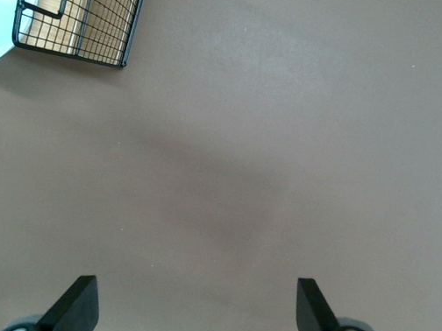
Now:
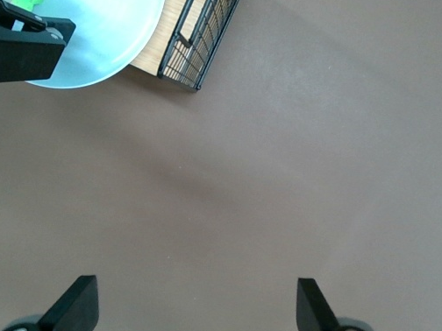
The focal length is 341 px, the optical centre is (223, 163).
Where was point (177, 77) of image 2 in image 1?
[69, 51]
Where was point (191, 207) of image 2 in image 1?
[135, 180]
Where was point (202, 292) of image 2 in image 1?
[157, 259]
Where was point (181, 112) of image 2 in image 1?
[112, 90]
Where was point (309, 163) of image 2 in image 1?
[239, 124]
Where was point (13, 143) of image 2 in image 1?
out of view
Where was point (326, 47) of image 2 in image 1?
[239, 10]
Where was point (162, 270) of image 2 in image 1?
[118, 242]
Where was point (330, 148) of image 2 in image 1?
[257, 108]
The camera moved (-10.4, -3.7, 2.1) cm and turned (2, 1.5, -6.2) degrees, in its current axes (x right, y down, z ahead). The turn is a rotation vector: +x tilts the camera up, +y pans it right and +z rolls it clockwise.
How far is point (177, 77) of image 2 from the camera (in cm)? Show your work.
In image 1: (69, 51)
Lens distortion: small
Corrected for the turn = (69, 51) rotated by (-2, -1.5, 6.2) degrees = (72, 46)
Parallax in x = 72 − 177 = -105 px
Pixels from centre = 72 − 223 = -151 px
Depth = (focal length × move right − pixels from centre × move ahead) / parallax = (341 × (-10.4) − (-151) × 2.1) / (-105) = (-3546.4 − (-317.1)) / (-105) = -3229.3 / (-105) = 30.8 cm
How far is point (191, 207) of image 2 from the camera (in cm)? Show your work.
In image 1: (135, 180)
Lens distortion: small
Corrected for the turn = (135, 180) rotated by (-2, -1.5, 6.2) degrees = (123, 182)
Parallax in x = 123 − 191 = -68 px
Pixels from centre = 123 − 223 = -100 px
Depth = (focal length × move right − pixels from centre × move ahead) / parallax = (341 × (-10.4) − (-100) × 2.1) / (-68) = (-3546.4 − (-210)) / (-68) = -3336.4 / (-68) = 49.1 cm
